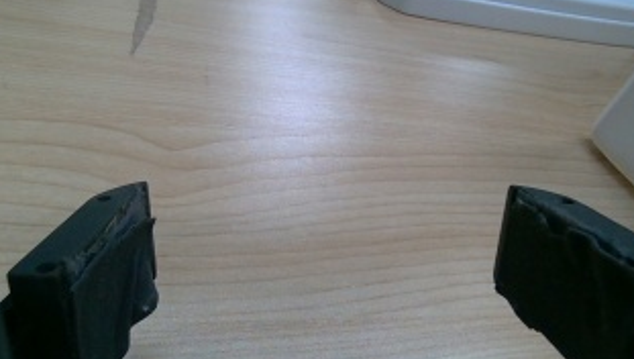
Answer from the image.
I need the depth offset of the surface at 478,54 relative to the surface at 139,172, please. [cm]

14.6 cm.

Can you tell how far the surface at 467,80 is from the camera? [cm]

26.3 cm.

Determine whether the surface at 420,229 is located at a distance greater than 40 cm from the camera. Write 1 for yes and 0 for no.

0

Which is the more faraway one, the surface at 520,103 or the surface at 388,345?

The surface at 520,103.

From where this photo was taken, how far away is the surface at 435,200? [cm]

17.9 cm.

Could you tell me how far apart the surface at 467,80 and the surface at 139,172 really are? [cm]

19.3 cm.

